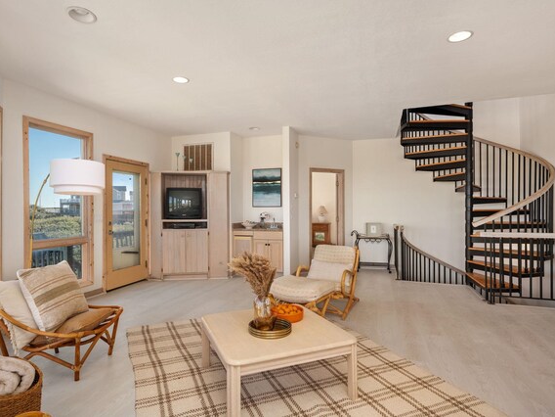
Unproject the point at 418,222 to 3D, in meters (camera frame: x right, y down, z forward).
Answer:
(2.94, 0.30, 7.15)

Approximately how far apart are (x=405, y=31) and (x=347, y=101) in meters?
1.85

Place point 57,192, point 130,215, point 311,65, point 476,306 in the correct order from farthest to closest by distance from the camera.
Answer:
point 130,215 > point 476,306 > point 311,65 > point 57,192

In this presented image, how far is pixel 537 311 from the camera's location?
13.6ft

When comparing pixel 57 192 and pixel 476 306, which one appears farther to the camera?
pixel 476 306

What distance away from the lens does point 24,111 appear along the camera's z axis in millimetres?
3898

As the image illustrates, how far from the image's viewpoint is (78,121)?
15.1ft

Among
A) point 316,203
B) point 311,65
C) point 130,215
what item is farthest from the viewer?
point 316,203

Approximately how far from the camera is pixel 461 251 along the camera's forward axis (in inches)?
274

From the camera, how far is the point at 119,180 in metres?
5.43

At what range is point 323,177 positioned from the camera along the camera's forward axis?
31.3 ft

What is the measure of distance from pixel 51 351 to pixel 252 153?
4851 millimetres

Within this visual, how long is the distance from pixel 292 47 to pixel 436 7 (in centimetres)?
116

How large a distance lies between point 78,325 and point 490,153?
7.26m

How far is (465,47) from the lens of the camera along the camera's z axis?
3107 millimetres

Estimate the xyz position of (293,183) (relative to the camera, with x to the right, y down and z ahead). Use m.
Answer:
(0.29, -0.46, 6.24)

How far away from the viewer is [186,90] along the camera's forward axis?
4.12 metres

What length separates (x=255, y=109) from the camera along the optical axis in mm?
4940

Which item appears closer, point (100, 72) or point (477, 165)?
point (100, 72)

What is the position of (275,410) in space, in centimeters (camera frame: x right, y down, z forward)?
(-2, 129, 215)

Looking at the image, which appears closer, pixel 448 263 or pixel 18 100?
pixel 18 100

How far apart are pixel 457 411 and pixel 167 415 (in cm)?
180

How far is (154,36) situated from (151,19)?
0.91 feet
